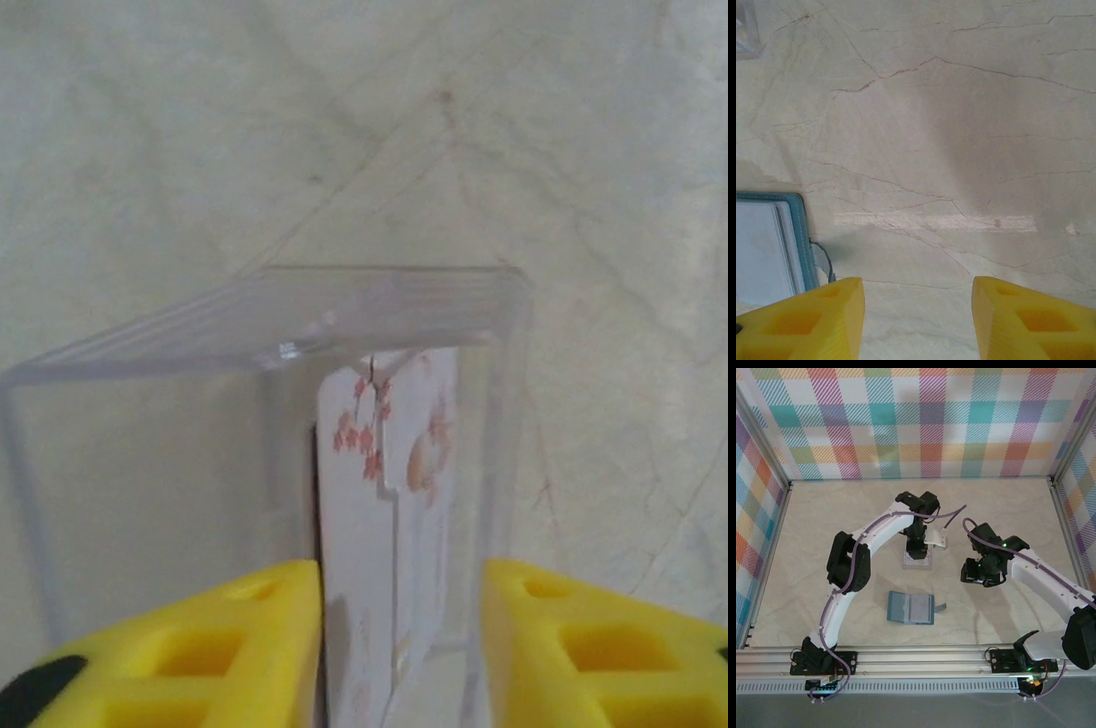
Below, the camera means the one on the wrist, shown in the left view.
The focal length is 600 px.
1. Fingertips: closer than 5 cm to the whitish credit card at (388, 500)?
Yes.
